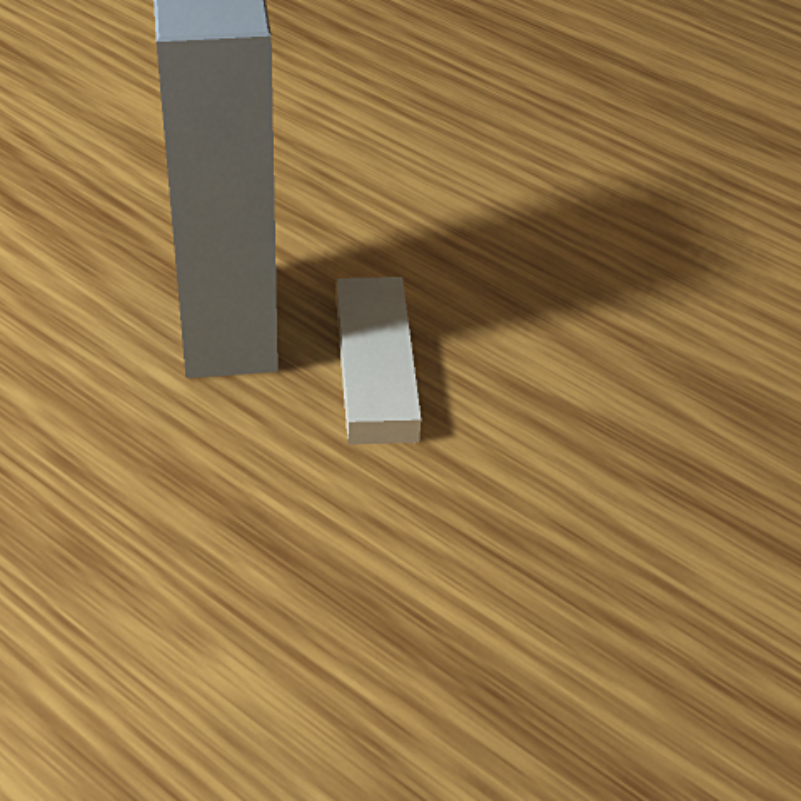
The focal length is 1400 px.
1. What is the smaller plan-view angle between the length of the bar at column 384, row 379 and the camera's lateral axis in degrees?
85°
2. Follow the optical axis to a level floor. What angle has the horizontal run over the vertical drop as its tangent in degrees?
43°
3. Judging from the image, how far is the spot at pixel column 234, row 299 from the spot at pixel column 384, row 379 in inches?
2.0 inches
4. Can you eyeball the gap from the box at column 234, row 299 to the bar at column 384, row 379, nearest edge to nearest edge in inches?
0.8 inches
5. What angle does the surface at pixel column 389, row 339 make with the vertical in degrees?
90°
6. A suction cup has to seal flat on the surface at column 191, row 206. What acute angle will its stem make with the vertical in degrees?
90°
